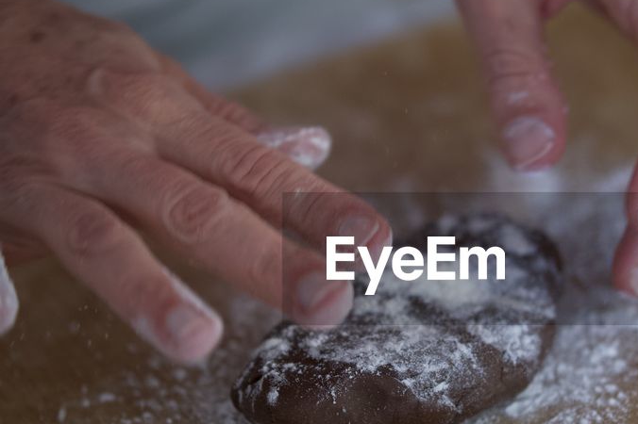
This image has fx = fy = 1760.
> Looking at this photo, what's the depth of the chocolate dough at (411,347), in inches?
Roughly 26 inches from the viewpoint.
